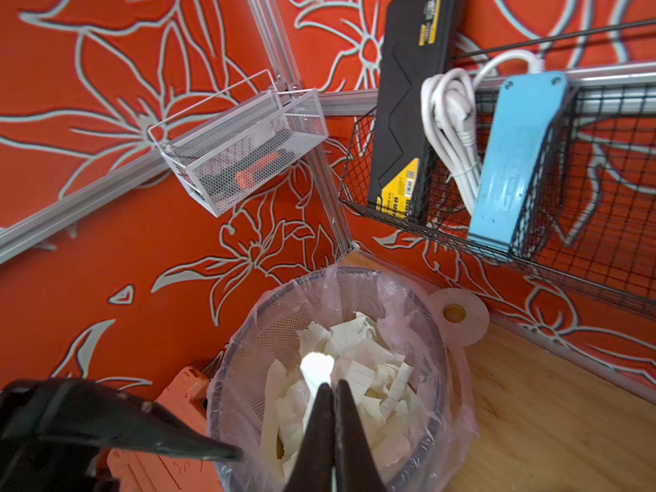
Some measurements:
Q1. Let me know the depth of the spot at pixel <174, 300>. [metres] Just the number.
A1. 0.587

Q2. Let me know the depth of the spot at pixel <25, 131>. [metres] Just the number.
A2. 0.388

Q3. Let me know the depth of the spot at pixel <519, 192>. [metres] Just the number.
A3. 0.253

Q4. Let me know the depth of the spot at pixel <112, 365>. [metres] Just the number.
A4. 0.547

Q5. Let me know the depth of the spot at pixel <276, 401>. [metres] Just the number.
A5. 0.342

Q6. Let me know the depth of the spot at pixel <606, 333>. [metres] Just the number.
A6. 0.400

